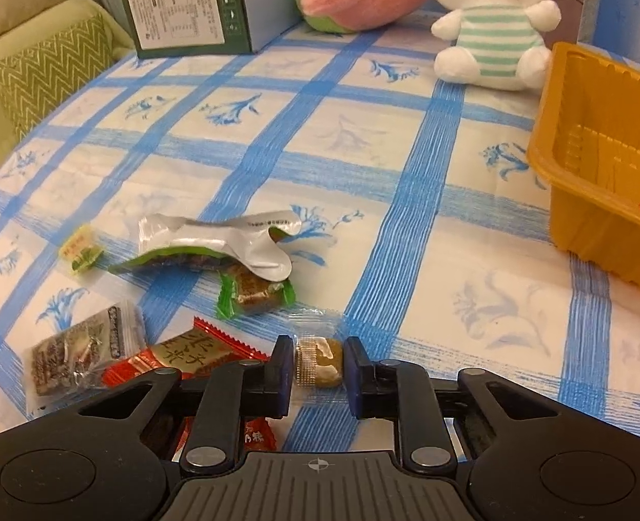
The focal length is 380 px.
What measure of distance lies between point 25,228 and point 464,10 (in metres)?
0.438

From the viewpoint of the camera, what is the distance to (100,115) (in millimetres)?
364

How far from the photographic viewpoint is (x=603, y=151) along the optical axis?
24.5 centimetres

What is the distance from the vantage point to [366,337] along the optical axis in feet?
0.608

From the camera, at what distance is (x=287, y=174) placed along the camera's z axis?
26.1cm

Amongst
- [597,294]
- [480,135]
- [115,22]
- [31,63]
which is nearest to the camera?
[597,294]

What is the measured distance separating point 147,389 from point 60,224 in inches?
10.16

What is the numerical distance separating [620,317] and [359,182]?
18.6 cm

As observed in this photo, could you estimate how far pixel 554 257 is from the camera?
0.649 ft

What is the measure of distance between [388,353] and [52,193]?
32.1 centimetres

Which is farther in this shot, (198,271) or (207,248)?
(198,271)

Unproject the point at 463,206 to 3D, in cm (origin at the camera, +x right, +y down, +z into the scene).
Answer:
(9.0, -3.4, 22.8)

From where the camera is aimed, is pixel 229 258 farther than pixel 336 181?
No

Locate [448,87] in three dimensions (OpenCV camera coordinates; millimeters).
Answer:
(119, -159, 316)

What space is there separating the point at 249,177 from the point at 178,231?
7.7 centimetres

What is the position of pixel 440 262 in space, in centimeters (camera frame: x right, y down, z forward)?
(6.6, 0.1, 20.5)

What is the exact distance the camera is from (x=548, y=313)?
17.8 cm

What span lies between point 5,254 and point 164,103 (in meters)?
0.219

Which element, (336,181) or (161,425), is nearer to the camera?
(161,425)

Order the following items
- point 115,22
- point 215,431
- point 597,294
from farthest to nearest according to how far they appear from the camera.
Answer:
1. point 115,22
2. point 597,294
3. point 215,431

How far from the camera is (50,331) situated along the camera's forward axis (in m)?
0.204

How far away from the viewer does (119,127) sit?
1.113 feet

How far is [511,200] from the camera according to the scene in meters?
0.226
